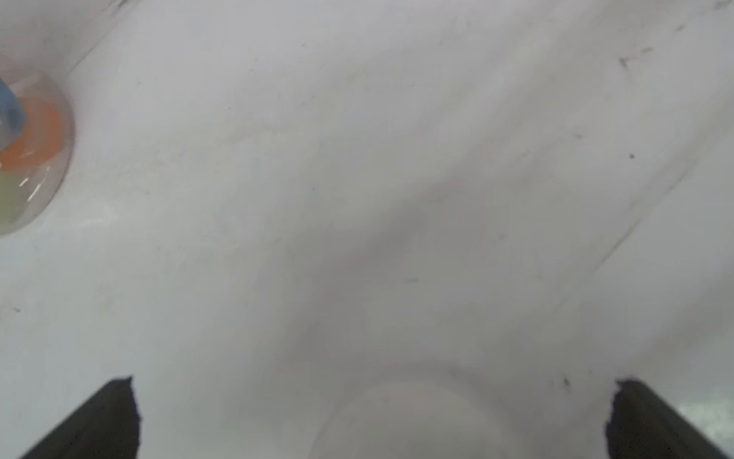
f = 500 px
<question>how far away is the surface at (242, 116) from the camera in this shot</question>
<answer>143 millimetres</answer>
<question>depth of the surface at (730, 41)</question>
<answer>117 millimetres</answer>
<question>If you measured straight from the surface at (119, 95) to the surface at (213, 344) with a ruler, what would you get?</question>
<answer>77 millimetres</answer>
